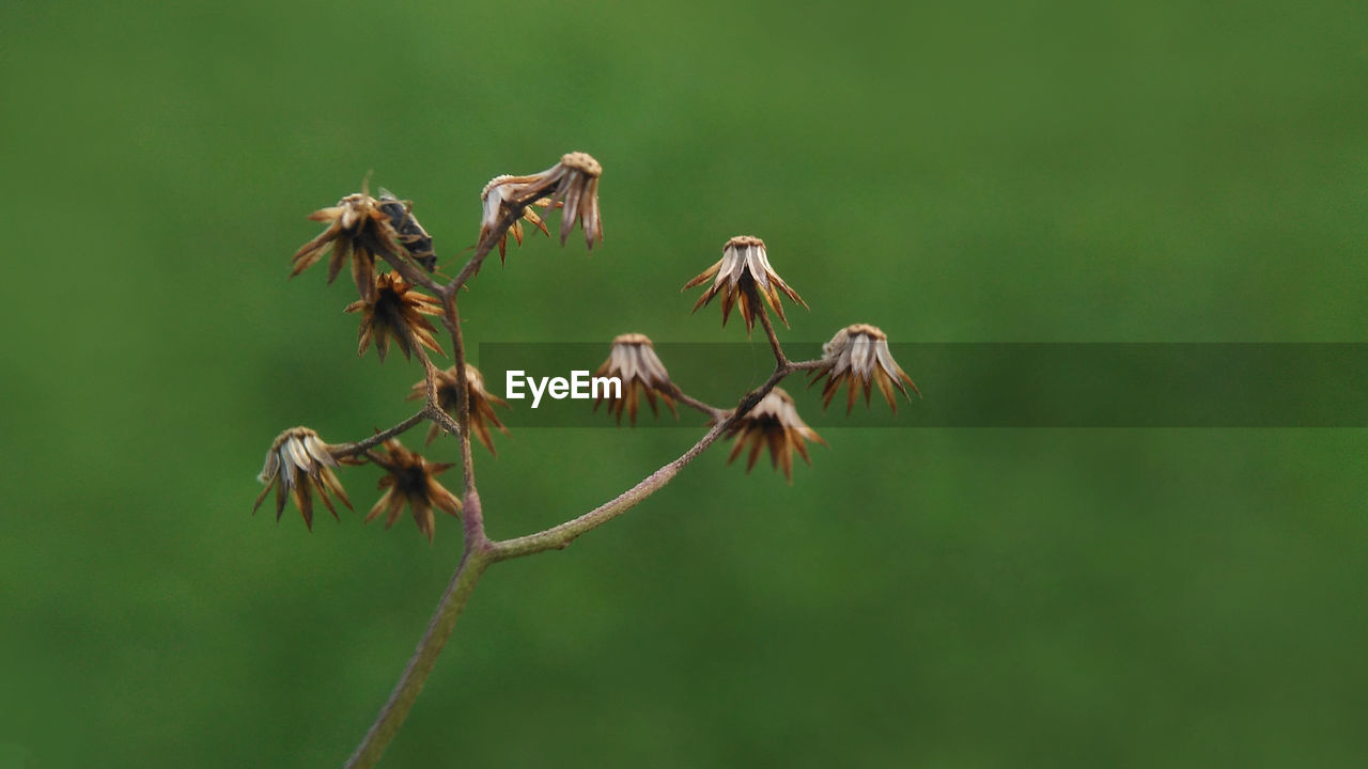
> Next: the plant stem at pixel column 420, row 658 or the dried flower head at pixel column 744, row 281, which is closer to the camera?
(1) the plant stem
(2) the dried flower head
(1)
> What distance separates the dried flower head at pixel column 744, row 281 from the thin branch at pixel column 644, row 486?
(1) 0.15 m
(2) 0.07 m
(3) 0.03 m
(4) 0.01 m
(3)
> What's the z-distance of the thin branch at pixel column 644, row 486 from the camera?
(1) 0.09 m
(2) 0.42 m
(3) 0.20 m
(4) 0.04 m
(3)
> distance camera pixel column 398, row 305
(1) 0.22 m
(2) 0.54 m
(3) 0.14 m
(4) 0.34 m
(1)
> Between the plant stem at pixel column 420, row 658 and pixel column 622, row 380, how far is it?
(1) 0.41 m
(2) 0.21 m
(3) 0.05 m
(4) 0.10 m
(3)
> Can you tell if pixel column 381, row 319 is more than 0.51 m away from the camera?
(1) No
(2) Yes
(1)
